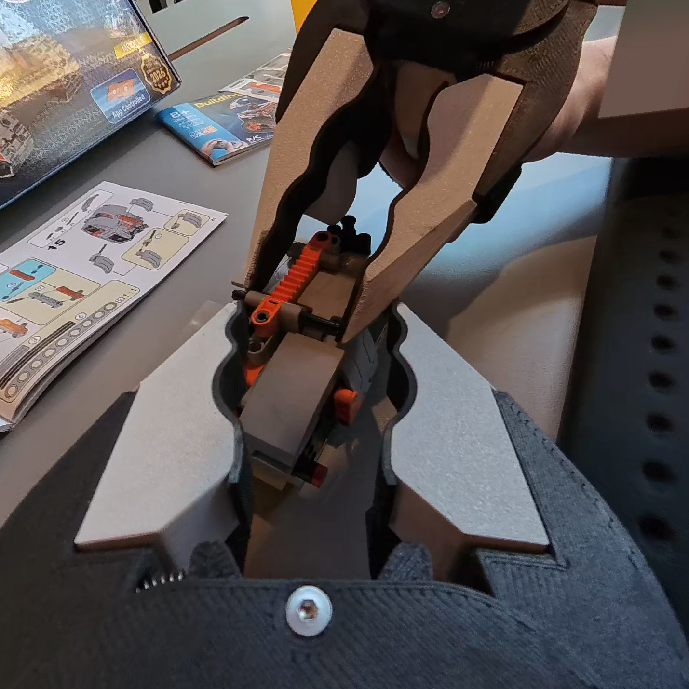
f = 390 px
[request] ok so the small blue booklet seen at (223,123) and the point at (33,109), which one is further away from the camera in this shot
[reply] small blue booklet seen at (223,123)
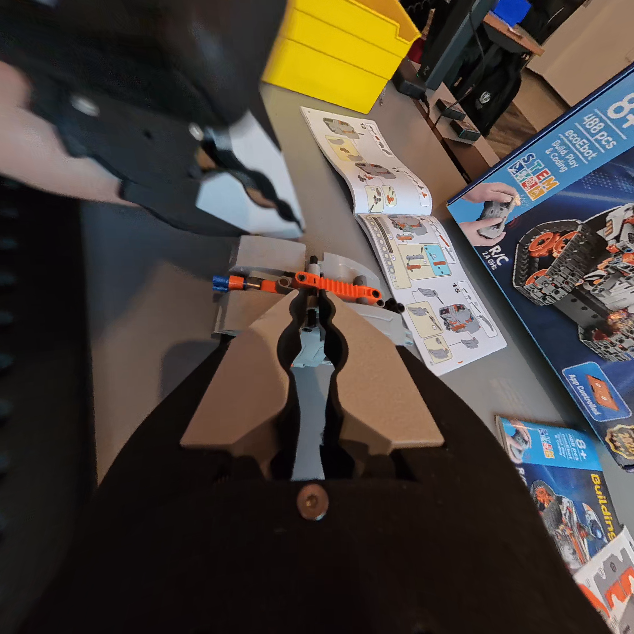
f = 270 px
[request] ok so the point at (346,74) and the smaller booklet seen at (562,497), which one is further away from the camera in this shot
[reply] point at (346,74)
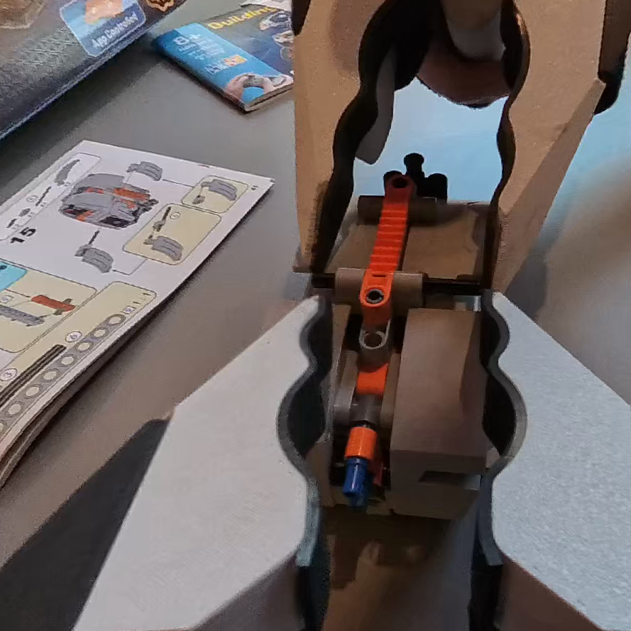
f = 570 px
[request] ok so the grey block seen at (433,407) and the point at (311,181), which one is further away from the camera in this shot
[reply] point at (311,181)
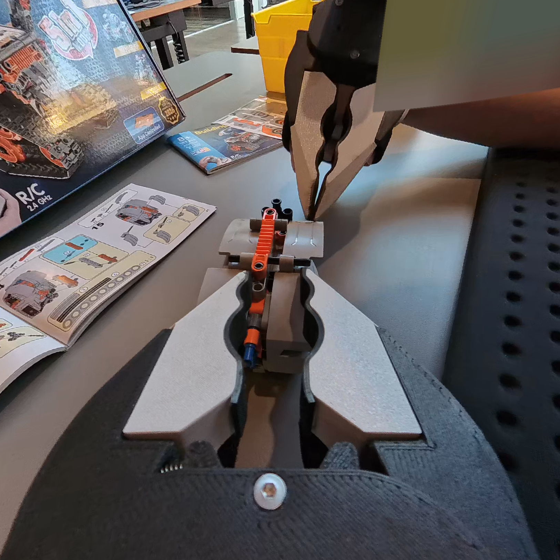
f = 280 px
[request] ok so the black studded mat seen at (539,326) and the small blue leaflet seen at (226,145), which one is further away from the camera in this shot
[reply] small blue leaflet
